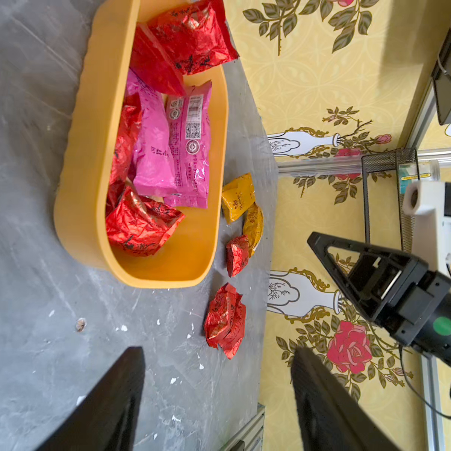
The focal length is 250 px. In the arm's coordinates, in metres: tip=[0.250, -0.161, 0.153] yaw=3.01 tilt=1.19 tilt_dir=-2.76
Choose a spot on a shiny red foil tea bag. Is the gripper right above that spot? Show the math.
Shiny red foil tea bag: at (141, 223)
Going straight down, the gripper lands at: (0, 306)
Gap right in the image ≈ 0.078 m
Gap up in the image ≈ 0.048 m
Image right, in the arm's axes = (cos(yaw), sin(yaw)) = (cos(3.01), sin(3.01)) = (-0.991, 0.131)
Image up, in the arm's axes = (-sin(yaw), cos(yaw)) = (-0.131, -0.991)
Move = gap right × image right + gap up × image up = 0.078 × (-0.991, 0.131) + 0.048 × (-0.131, -0.991) = (-0.084, -0.037) m
New position = tip + move = (0.250, -0.161) + (-0.084, -0.037) = (0.166, -0.198) m
Length of the move = √((-0.084)² + (-0.037)²) = 0.092 m
Lined up (within 0.02 m)? 0.092 ≥ 0.02, so no
